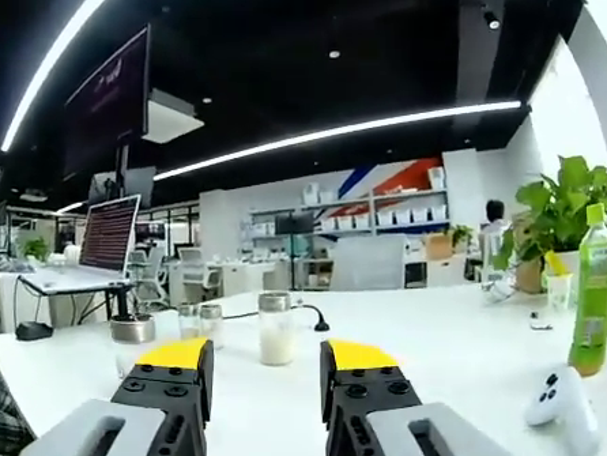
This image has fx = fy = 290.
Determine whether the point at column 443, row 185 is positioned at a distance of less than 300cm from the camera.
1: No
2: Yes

1

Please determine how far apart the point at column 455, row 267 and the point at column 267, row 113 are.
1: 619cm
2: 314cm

2

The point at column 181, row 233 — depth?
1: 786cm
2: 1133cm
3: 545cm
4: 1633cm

3

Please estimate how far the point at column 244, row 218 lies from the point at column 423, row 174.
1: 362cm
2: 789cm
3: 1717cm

1

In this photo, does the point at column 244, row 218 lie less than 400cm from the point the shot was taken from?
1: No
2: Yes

1

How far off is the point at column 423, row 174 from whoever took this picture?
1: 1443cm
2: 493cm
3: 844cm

2

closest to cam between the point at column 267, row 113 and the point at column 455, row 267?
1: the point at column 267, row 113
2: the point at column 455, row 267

2

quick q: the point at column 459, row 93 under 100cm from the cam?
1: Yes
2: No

2

